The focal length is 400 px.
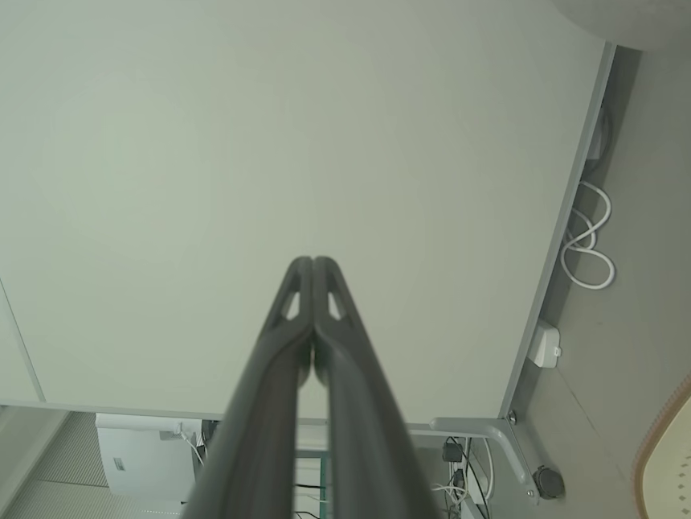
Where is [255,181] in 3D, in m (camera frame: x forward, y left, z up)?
(0.721, 0.169, 0.146)

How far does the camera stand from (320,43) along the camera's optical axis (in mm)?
619

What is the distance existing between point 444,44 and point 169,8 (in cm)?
44.2

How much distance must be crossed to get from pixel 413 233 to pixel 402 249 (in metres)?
0.039

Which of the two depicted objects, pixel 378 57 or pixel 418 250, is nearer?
pixel 378 57

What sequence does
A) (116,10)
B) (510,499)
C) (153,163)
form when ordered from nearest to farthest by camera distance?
(116,10) → (153,163) → (510,499)

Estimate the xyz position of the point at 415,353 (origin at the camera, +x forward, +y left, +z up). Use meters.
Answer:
(0.931, -0.159, -0.217)

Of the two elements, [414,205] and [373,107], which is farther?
[414,205]

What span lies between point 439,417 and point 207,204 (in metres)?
0.776

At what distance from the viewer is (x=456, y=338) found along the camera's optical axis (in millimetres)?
914

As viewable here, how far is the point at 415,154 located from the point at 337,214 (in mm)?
179

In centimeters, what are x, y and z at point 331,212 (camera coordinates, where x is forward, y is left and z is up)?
(75.7, 2.8, 9.2)

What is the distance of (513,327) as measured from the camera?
35.64 inches

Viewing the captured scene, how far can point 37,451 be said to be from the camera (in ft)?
7.971

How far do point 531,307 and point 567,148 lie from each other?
13.51 inches

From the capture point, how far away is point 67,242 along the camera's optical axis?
2.494 feet

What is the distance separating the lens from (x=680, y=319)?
60.7cm

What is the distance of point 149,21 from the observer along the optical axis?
58.7 centimetres

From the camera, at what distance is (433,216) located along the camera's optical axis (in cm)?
77.0

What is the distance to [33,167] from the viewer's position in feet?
2.245

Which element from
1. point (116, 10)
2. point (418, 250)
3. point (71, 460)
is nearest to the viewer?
point (116, 10)

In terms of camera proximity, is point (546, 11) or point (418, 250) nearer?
point (546, 11)

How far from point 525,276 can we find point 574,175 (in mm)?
220
